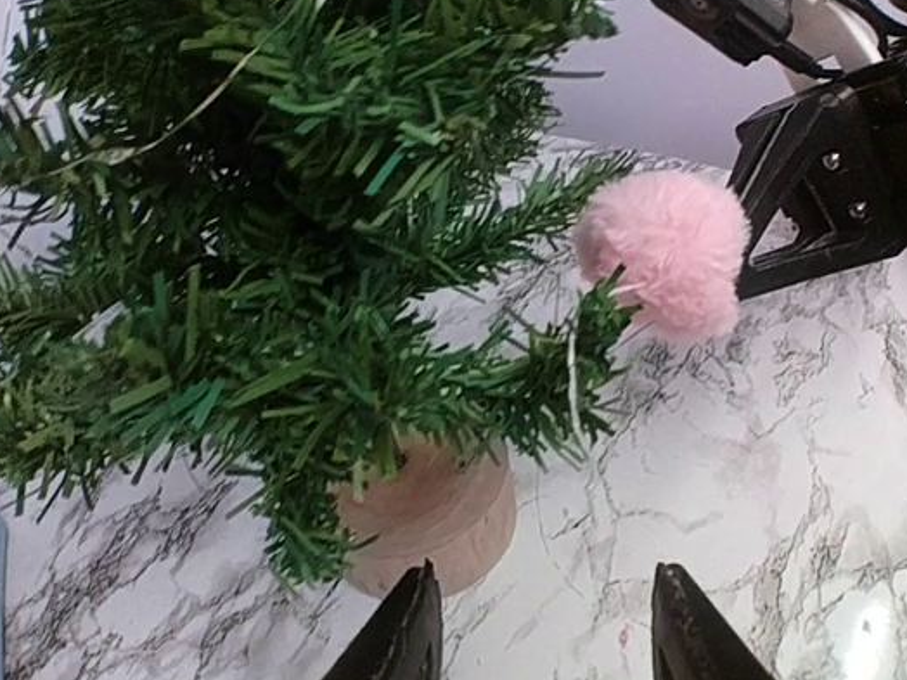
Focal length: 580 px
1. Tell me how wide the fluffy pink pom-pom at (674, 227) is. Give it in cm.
5 centimeters
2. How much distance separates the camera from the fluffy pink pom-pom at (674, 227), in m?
0.17 meters
